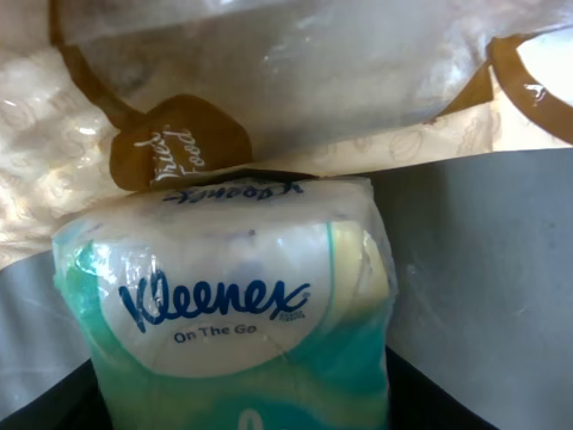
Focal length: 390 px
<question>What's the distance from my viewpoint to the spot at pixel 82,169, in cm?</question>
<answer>About 6.1 cm.</answer>
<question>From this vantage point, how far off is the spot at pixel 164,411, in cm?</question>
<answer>About 6.1 cm.</answer>
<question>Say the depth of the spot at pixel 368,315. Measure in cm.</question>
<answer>About 6.0 cm.</answer>
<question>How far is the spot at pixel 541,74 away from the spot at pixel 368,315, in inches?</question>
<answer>About 2.0 in.</answer>
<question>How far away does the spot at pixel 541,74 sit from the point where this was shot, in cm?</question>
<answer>About 7.1 cm.</answer>
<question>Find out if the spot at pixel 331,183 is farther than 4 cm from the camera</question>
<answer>Yes.</answer>
